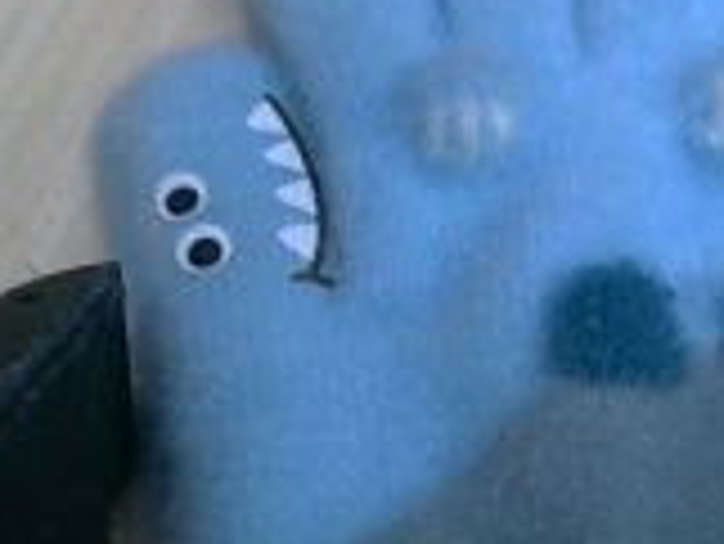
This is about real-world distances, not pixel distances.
The point at (51, 474) lies at a distance from the point at (24, 150) of about 2 in.
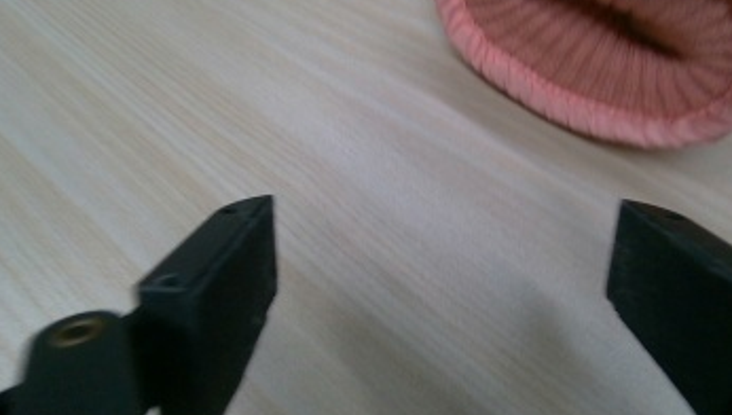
The point at (481, 350) lies at a distance from the point at (483, 178) of about 2 in.
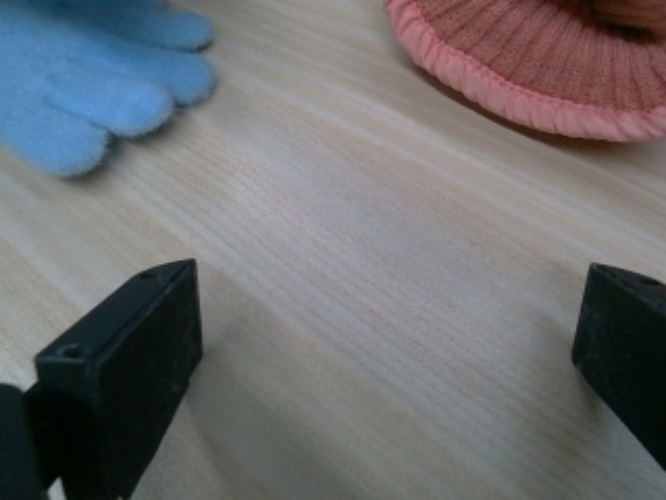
The point at (583, 134) lies at a distance from the point at (344, 311) of about 3 in.
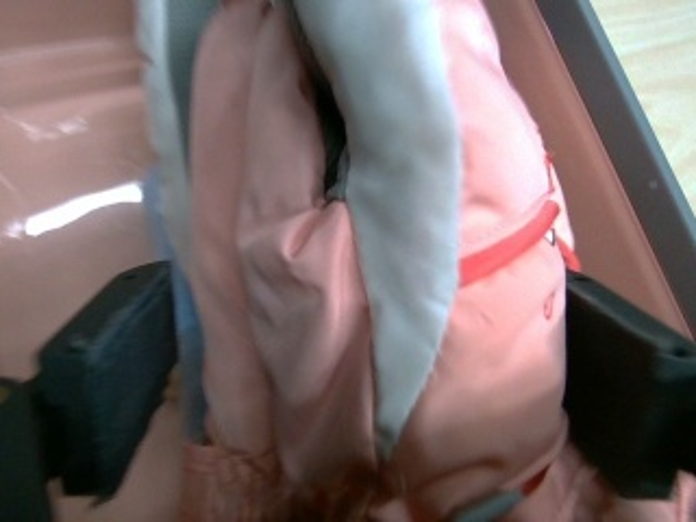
The point at (303, 281) lies at a distance from the point at (686, 366) of about 2 in.
